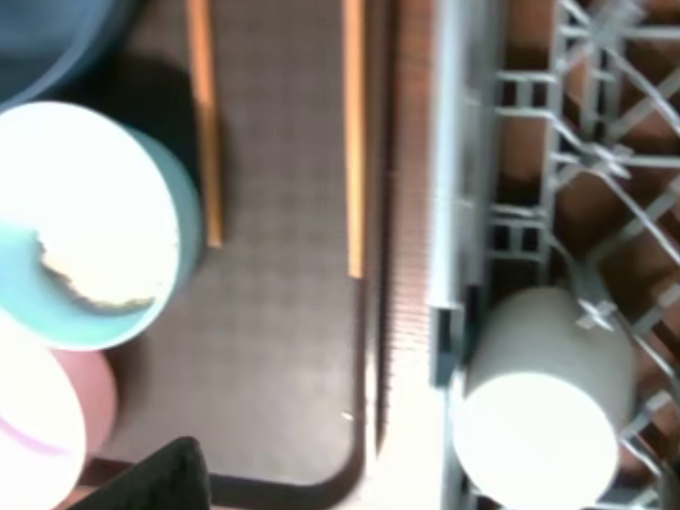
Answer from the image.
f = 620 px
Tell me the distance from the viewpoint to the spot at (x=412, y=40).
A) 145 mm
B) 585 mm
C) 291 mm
C)

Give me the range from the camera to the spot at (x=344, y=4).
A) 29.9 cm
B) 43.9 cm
A)

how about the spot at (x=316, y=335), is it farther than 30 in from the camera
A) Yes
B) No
B)

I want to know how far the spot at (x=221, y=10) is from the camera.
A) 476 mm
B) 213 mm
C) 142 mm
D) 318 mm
D)

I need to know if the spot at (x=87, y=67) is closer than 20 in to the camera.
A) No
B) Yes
B)

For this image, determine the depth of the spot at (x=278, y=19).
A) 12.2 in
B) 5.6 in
A)

